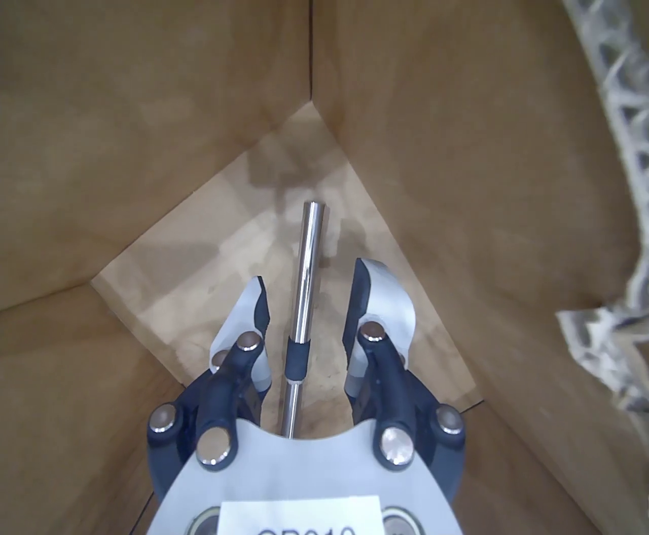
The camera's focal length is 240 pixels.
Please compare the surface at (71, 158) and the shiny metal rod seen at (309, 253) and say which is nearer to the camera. Between the shiny metal rod seen at (309, 253) and the surface at (71, 158), the nearer to the camera turns out to be the surface at (71, 158).
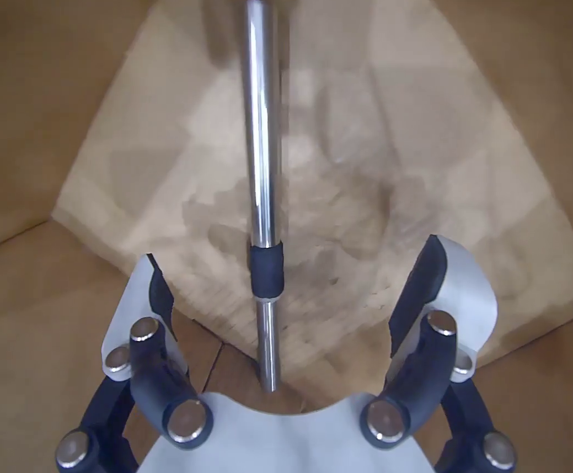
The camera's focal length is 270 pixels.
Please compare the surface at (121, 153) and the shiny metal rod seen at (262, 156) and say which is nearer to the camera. Between the shiny metal rod seen at (262, 156) and the surface at (121, 153), the nearer to the camera turns out to be the shiny metal rod seen at (262, 156).
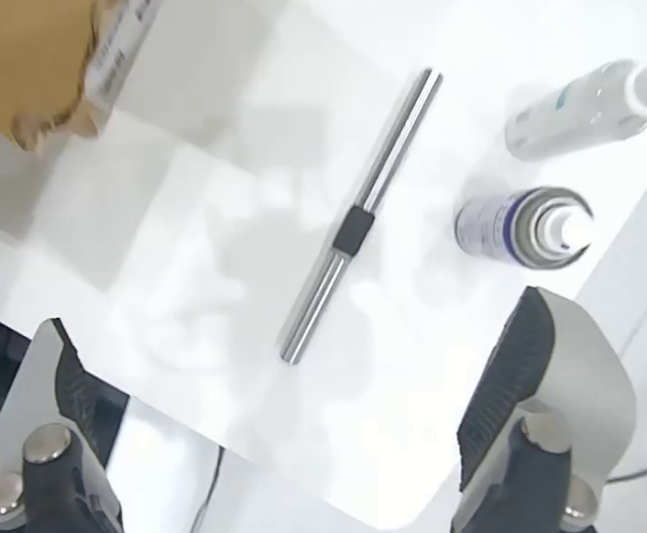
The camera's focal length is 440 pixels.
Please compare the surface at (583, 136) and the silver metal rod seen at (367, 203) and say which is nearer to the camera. Between the silver metal rod seen at (367, 203) and the surface at (583, 136), the nearer to the camera turns out to be the surface at (583, 136).
